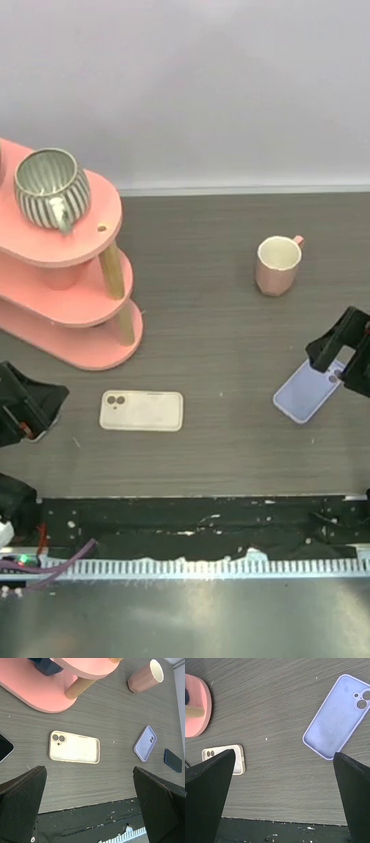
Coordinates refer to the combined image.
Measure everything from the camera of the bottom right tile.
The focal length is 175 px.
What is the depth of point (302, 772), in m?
0.363
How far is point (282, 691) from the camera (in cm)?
38.0
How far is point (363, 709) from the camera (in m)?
0.304
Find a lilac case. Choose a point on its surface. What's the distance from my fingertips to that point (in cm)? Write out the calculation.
Where the fingertips would meet: at (283, 756), depth ≈ 14.9 cm
Lilac case: at (339, 716), depth ≈ 32.4 cm
Forward = object depth - fingertip depth = 32.4 - 14.9 = 17.5 cm
Right of the fingertips ≈ 10.1 cm
Down from the fingertips ≈ -5.4 cm
Total distance = √(forward² + right² + down²) = √(17.5² + 10.1² + (-5.4)²) = 20.9 cm
